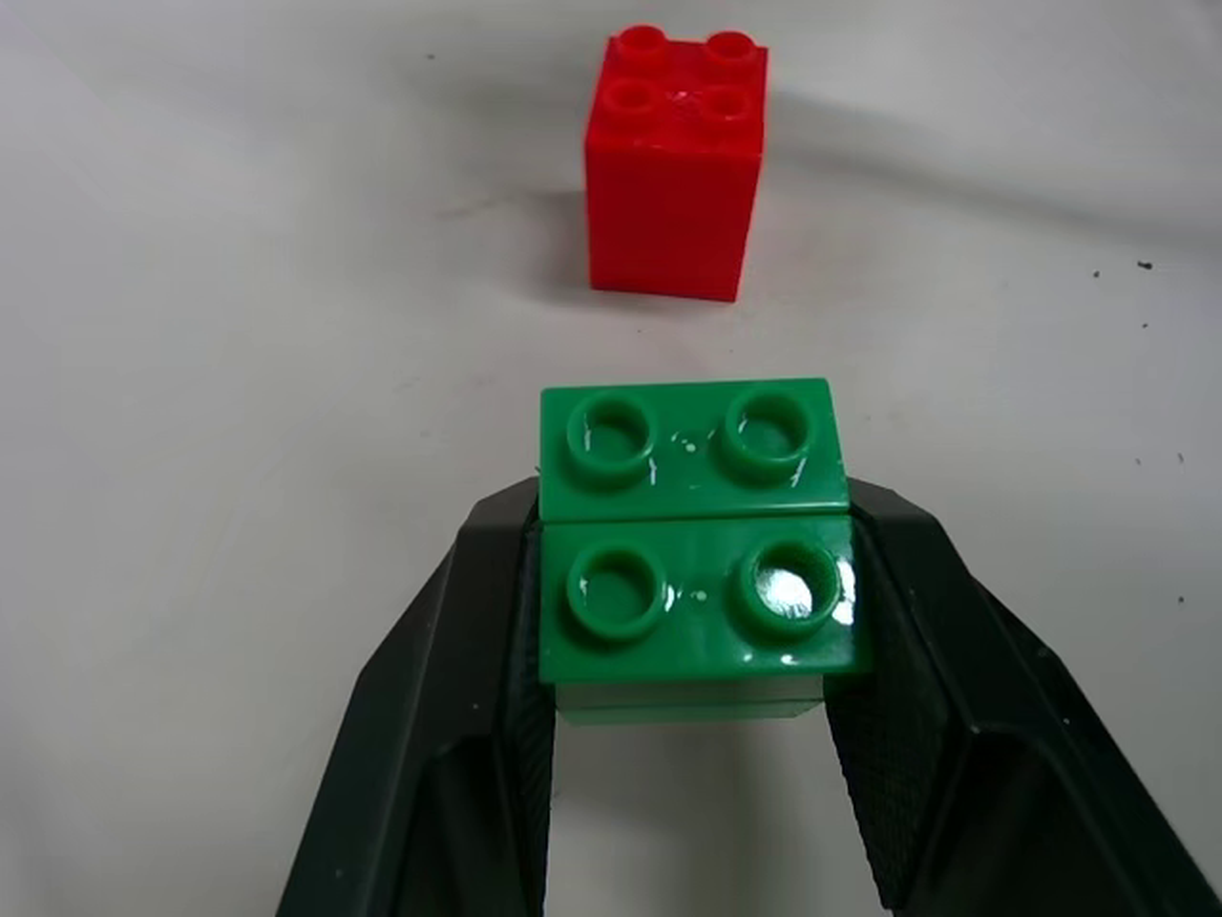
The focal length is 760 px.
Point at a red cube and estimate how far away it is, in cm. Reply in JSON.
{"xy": [676, 165], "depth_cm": 12.0}
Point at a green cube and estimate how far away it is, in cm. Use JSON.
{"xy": [692, 553], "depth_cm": 7.6}
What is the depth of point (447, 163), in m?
0.163
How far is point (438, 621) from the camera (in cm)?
6.6
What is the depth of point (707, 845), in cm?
9.0
